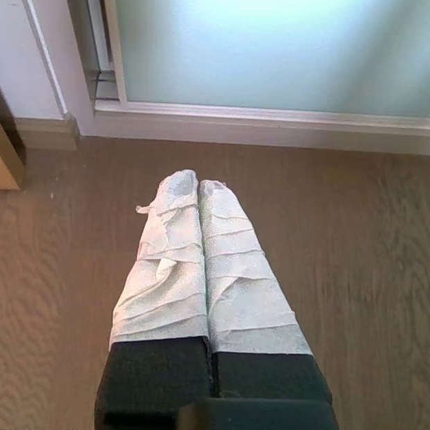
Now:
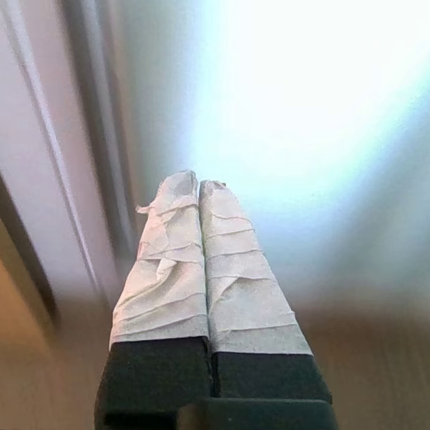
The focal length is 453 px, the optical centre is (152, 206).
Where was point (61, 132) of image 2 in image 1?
out of view
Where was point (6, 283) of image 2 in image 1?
out of view
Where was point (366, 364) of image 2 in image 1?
[362, 186]
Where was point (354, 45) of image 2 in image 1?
out of view
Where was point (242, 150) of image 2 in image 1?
out of view
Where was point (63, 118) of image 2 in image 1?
out of view
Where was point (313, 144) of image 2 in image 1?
out of view
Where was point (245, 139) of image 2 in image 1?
out of view
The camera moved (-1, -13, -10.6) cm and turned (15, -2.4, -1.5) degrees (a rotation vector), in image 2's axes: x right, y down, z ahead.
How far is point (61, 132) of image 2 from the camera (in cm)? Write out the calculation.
In image 1: out of view, so can't triangulate
Depth by eye ≈ 58.6 cm
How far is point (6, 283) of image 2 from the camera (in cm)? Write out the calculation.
In image 1: out of view, so can't triangulate
Depth by eye ≈ 64.9 cm
